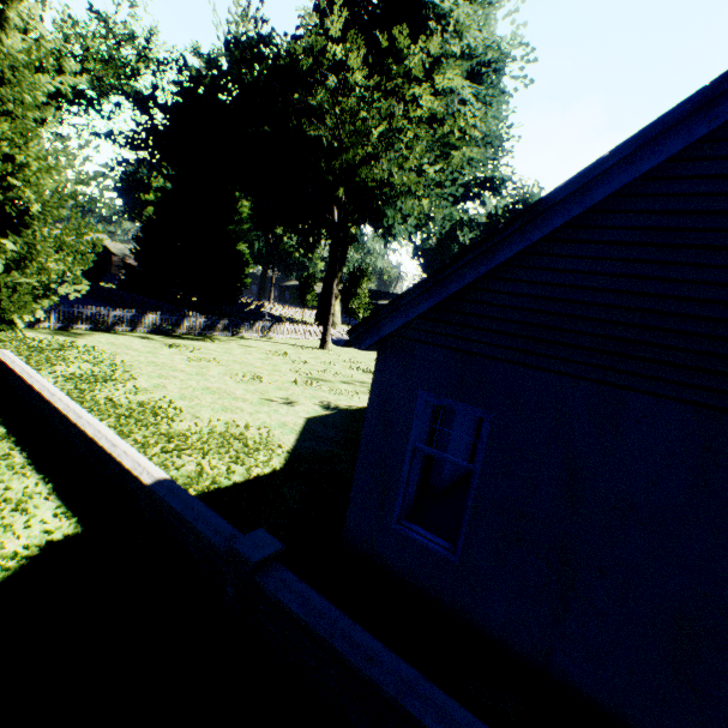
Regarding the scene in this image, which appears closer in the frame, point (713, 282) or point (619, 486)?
point (713, 282)

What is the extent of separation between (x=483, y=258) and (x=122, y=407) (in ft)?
33.4

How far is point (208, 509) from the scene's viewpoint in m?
5.21

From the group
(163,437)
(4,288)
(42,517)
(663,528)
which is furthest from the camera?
(163,437)

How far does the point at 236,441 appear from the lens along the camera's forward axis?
942 cm

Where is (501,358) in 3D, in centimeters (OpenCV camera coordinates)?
(166, -8, 466)

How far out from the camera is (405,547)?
5.50 metres

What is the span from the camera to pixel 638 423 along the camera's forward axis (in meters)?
3.90

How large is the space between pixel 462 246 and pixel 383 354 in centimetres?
6688

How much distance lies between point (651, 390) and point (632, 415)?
306 mm

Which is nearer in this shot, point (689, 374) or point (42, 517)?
point (689, 374)

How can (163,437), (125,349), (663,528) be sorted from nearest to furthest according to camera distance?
(663,528), (163,437), (125,349)

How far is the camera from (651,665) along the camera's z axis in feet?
12.7

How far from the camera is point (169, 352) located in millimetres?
18406

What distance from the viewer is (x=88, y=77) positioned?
25.2m

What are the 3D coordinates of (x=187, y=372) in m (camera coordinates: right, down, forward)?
(-7.06, 0.33, 15.27)

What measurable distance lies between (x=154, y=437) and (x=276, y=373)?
915 cm

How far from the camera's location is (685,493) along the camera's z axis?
146 inches

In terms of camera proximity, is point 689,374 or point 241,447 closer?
point 689,374

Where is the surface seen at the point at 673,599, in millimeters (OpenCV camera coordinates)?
(3005, 2285, 3772)

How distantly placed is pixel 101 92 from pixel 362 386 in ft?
84.6

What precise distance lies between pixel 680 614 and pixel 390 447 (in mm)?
3475

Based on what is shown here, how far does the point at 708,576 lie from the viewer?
3619 mm
